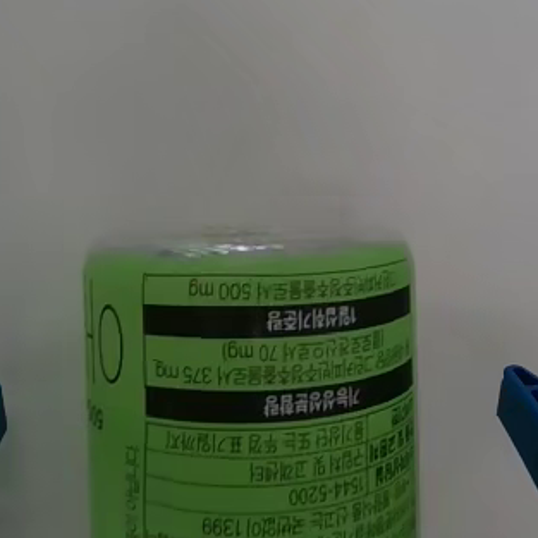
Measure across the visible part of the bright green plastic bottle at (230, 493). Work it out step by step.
Physical size ~ 5.7 cm
Edge pixels: (92, 496), (417, 490)
Apparent size = sqrt((417 - 92)**2 + (496 - 490)**2) = 325 px
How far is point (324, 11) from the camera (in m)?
0.18
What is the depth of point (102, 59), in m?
0.16
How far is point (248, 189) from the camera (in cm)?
17.1
